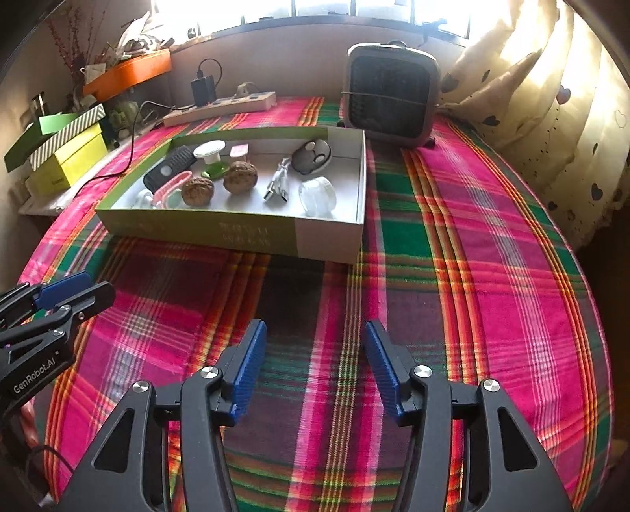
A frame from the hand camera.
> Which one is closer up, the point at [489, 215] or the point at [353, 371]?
the point at [353, 371]
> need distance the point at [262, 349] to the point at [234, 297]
1.8 inches
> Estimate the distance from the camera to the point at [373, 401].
4.1 inches
